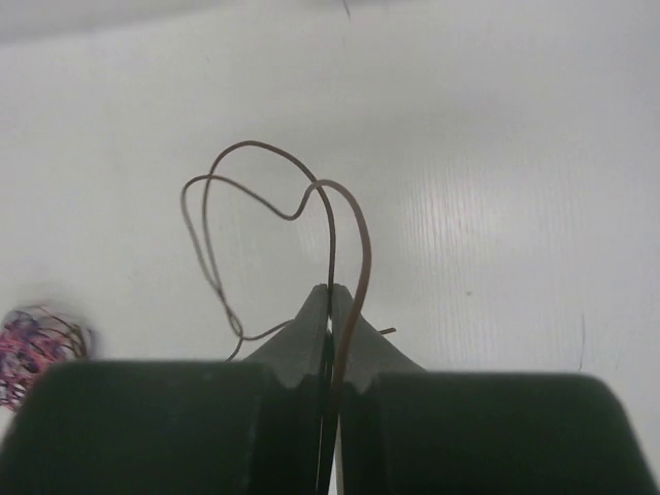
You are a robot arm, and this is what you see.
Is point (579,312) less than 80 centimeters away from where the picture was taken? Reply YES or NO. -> YES
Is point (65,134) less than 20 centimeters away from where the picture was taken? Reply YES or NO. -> NO
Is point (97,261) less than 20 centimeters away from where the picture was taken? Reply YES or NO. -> NO
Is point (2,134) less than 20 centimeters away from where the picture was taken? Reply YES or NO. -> NO
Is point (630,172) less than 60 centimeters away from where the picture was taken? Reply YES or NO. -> YES
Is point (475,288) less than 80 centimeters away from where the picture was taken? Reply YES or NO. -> YES
